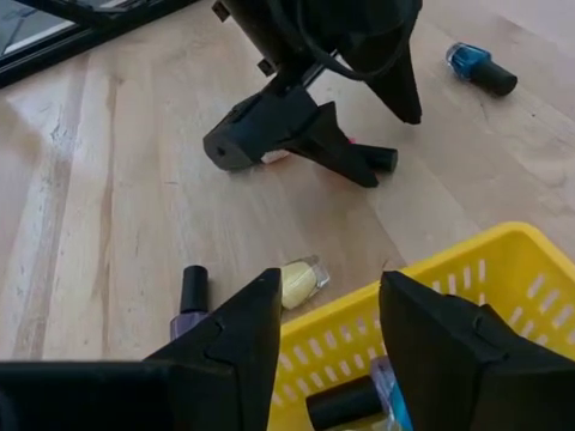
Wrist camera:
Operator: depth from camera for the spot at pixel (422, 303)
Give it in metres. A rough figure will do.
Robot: Its depth is about 0.08 m.
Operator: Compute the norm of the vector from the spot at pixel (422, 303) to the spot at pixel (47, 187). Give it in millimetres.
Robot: About 393 mm.
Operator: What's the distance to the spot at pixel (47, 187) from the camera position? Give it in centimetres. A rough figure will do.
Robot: Estimated at 37 cm.
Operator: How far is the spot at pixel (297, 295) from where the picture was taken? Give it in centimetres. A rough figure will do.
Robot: 21 cm.
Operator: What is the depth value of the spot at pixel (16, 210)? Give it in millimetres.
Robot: Close to 363 mm.
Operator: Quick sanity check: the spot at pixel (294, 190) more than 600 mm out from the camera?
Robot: No.
